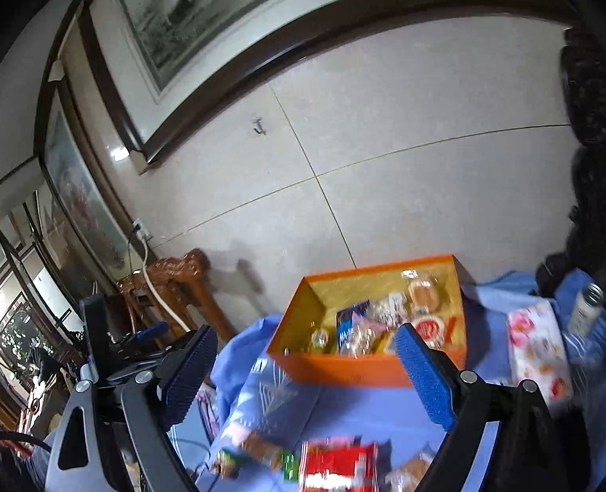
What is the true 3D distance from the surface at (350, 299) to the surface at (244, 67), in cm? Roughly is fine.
Roughly 53 cm
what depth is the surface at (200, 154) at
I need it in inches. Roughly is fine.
Roughly 19 in
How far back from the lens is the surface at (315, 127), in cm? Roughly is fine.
Roughly 38 cm
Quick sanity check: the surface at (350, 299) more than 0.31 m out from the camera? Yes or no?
Yes
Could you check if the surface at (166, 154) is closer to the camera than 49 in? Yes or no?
Yes
